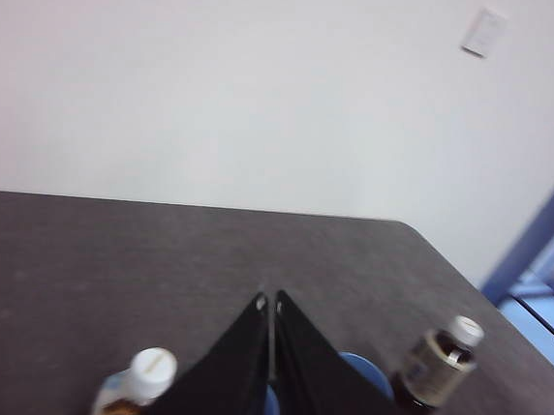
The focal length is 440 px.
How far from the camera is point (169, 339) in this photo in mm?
611

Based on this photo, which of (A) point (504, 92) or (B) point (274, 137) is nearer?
(B) point (274, 137)

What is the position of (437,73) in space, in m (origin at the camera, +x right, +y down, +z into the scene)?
(0.359, -0.302, 0.989)

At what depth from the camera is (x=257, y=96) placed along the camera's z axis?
2.689 ft

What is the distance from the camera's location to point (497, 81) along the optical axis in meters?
1.10

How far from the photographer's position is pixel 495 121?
1194mm

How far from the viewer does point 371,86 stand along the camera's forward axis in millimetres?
929

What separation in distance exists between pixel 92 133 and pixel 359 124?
55.5 centimetres

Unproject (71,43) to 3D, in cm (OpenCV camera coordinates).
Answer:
(-29.8, -23.9, 63.3)

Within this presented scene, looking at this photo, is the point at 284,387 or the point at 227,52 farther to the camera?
the point at 227,52

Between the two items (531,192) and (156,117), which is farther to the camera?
(531,192)

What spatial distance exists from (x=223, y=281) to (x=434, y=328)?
0.44 m

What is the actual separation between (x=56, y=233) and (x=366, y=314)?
55.9 centimetres

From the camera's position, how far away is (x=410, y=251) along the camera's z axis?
3.686 feet

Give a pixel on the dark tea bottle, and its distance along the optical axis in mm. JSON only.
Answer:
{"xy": [440, 359], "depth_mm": 528}

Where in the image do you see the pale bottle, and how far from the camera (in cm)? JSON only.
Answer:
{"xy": [143, 378], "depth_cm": 31.2}

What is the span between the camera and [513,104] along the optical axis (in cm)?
118.8

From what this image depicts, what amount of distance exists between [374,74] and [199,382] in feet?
3.00

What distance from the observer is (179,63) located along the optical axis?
718mm
